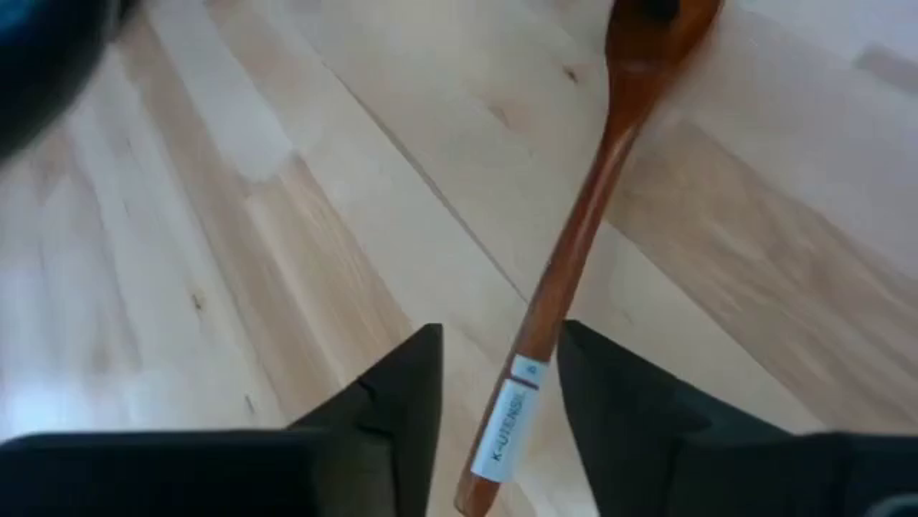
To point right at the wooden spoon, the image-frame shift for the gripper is up.
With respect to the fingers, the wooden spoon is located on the right.
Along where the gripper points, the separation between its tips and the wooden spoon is 0.094 m.
